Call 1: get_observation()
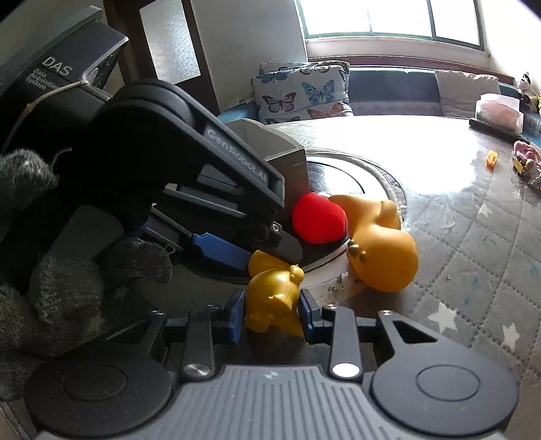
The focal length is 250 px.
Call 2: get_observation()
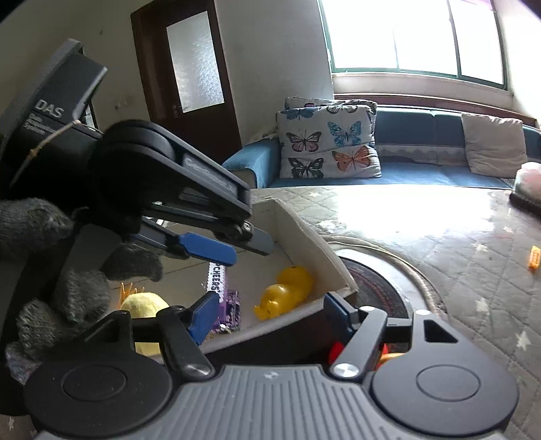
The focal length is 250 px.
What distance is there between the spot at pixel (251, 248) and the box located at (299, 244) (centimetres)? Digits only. 11
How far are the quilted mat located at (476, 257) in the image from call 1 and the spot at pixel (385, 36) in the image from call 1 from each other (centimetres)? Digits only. 267
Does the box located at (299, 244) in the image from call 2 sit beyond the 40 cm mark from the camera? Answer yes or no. no
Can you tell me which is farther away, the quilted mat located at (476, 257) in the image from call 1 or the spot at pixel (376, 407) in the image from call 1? quilted mat located at (476, 257) in the image from call 1
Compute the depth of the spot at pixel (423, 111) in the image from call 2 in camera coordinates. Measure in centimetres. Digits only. 141
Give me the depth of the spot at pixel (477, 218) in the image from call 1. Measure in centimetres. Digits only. 20
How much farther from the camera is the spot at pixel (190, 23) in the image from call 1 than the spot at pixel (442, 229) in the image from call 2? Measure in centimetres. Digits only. 119
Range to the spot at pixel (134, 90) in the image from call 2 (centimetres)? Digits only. 194
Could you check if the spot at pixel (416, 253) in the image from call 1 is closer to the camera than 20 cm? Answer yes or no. yes
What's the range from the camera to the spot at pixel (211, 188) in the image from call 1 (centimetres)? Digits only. 10
